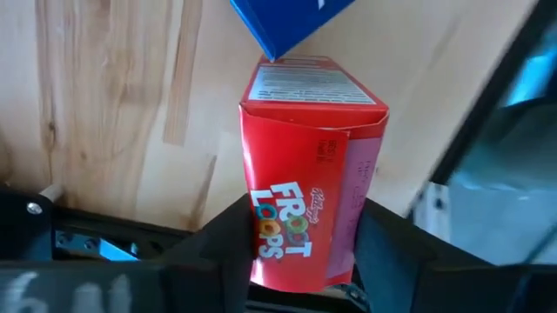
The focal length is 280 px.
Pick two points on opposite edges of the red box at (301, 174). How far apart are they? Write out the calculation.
Actual size ≈ 3.7 cm
Edges: (245, 174), (372, 174)
Size in the image = 372 - 245 = 127 px
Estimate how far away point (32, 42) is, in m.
0.186
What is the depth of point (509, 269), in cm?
4.1
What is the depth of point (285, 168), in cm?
7.8
